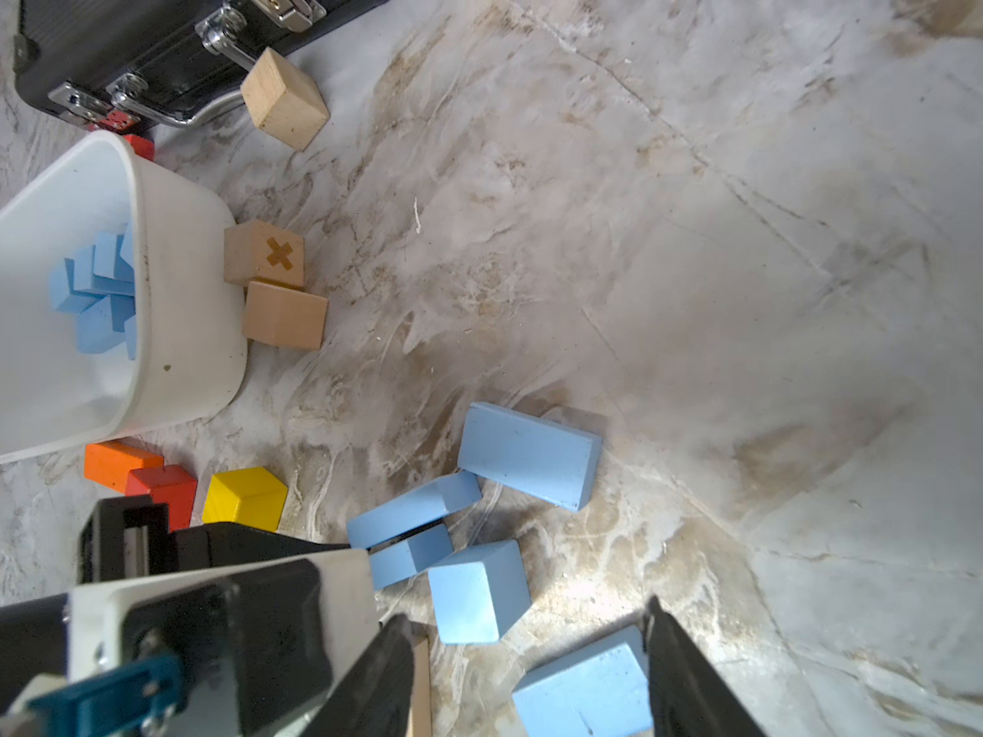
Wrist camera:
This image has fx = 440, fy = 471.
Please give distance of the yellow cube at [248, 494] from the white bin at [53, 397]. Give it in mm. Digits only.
259
